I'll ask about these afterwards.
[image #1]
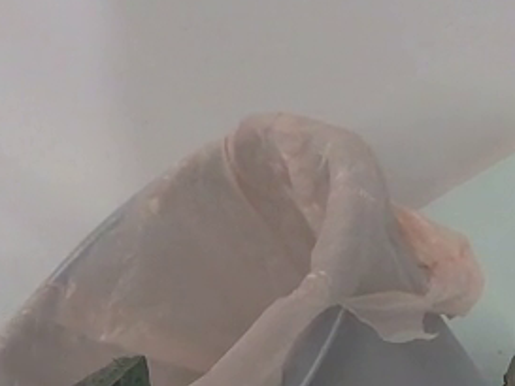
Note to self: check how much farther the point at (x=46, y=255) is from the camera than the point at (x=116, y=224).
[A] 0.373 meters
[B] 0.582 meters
[A]
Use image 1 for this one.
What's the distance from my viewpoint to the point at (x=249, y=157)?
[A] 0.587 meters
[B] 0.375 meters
[B]
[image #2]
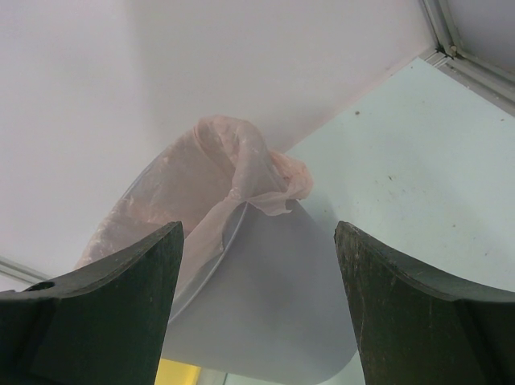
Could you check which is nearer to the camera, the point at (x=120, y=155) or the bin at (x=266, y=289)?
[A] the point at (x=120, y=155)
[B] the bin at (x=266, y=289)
[B]
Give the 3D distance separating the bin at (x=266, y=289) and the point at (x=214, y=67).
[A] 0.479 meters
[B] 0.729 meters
[A]
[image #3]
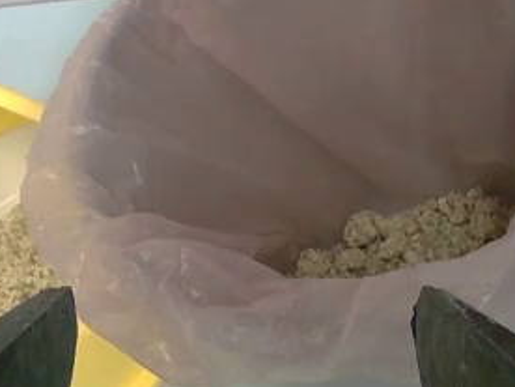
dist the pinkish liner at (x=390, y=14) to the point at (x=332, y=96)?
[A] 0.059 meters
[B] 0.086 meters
[A]
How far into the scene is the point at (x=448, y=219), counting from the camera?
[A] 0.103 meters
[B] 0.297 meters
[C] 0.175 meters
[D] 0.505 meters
[D]
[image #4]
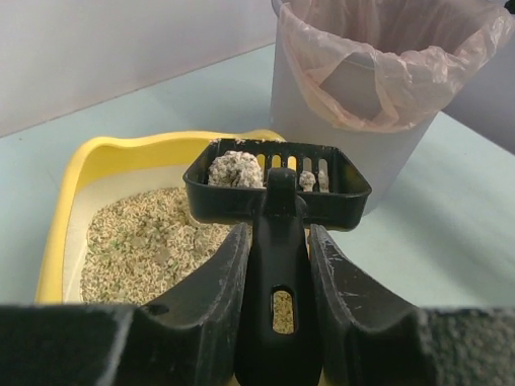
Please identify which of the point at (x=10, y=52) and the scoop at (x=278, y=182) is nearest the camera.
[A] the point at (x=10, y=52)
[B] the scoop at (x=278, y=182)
[B]
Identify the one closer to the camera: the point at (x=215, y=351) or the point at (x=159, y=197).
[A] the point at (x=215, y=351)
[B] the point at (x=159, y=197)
[A]
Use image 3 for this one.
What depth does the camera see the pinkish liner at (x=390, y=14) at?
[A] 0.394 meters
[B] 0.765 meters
[A]
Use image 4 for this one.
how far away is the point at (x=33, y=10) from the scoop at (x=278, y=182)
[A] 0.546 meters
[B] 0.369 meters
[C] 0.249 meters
[A]
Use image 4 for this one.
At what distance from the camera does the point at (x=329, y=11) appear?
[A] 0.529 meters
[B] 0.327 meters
[A]
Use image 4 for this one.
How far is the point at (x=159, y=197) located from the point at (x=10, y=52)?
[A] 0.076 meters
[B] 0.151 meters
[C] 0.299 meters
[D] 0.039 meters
[C]
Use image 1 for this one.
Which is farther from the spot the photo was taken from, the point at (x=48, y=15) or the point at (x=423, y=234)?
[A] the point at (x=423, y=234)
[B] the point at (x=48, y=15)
[B]
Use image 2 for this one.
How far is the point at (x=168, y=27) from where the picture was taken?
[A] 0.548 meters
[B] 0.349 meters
[A]
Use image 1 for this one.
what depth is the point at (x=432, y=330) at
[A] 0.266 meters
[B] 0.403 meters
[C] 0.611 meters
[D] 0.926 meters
[A]
